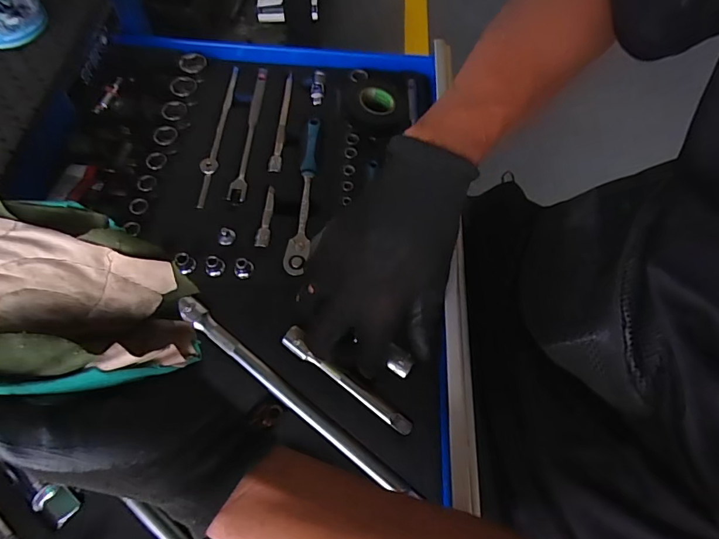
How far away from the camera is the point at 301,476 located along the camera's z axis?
24.5 centimetres

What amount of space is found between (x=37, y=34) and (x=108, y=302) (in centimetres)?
28.4

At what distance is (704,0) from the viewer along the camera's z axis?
26.9 centimetres

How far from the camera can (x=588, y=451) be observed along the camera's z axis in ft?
1.138

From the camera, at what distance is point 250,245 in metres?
0.393

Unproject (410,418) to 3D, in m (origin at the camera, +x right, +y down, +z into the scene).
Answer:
(0.040, 0.116, 0.337)

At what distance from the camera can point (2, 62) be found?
1.164 ft

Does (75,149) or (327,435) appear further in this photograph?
(75,149)

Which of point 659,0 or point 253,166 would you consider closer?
point 659,0

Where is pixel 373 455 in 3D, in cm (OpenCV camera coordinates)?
(1.0, 13.9, 32.3)

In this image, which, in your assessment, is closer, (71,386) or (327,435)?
(71,386)

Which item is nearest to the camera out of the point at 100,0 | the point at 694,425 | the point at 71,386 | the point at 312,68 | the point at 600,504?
the point at 71,386

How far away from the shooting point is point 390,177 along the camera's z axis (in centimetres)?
30.4

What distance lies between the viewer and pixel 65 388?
8.38 inches

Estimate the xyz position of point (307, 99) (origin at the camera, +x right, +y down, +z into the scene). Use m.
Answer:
(-0.057, -0.188, 0.478)

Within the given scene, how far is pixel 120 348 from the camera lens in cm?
22.3

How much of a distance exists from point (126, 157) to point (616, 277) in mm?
457

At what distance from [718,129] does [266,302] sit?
340 millimetres

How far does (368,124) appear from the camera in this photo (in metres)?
0.441

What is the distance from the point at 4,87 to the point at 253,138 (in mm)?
201

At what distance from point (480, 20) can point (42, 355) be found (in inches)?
89.01

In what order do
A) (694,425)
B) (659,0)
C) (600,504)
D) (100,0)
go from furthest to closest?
(100,0), (600,504), (659,0), (694,425)

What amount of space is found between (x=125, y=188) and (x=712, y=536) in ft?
1.841
